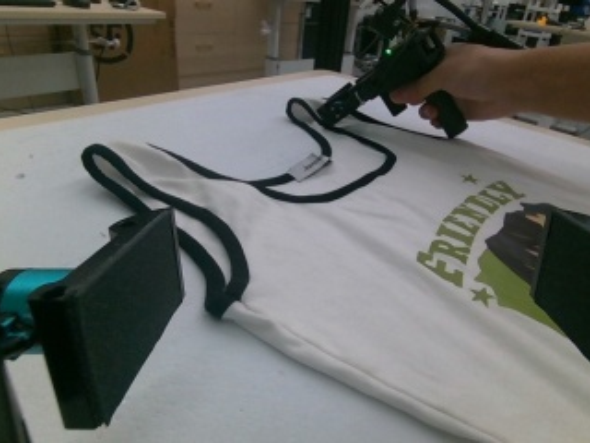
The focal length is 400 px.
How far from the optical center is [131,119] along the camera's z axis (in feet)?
1.331

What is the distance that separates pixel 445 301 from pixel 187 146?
255mm

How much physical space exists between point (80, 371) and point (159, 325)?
0.084ft

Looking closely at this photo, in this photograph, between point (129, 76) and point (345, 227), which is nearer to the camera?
point (345, 227)

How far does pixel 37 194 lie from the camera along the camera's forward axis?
270 millimetres

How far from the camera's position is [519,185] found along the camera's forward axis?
34.9 cm

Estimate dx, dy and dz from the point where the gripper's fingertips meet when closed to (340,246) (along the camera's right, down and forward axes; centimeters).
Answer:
(1.1, 0.8, 13.3)

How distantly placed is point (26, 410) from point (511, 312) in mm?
217

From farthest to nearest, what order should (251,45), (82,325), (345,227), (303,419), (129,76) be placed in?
(251,45) > (129,76) > (345,227) > (303,419) > (82,325)

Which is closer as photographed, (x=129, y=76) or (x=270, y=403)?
(x=270, y=403)

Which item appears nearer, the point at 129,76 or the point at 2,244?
the point at 2,244

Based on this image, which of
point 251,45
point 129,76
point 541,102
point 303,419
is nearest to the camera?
point 303,419

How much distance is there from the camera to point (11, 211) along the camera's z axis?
0.822ft

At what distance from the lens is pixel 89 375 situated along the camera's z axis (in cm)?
6.6

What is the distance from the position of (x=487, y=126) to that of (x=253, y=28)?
2481 mm

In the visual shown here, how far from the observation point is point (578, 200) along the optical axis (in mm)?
338

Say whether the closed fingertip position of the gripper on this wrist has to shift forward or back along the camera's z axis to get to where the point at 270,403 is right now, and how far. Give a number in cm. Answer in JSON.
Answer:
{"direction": "forward", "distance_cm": 4.2}

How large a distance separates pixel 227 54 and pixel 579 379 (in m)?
2.793

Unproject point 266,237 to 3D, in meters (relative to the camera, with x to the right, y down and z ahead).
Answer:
(-0.017, 0.010, 0.248)

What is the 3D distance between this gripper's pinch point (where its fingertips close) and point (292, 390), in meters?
0.078

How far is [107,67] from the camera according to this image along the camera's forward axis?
6.756 feet

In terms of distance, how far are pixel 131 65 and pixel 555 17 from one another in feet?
11.364

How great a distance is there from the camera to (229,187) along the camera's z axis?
28.7 cm

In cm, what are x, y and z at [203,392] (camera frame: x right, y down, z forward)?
(-3.5, 6.6, 15.6)

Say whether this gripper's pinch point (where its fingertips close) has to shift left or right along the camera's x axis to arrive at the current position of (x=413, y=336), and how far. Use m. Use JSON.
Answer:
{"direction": "right", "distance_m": 0.039}

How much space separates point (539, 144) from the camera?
0.474m

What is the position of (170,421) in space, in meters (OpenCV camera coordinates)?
(-0.044, 0.072, 0.146)
